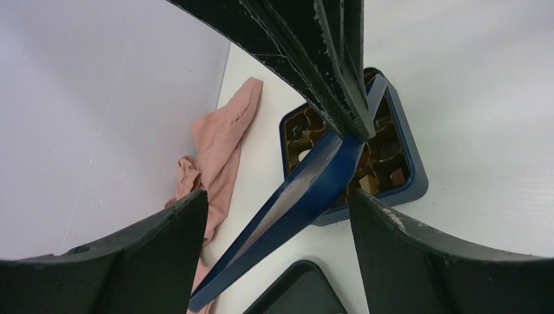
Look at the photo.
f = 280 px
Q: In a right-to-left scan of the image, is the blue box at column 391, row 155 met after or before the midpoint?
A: before
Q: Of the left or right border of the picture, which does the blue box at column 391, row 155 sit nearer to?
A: right
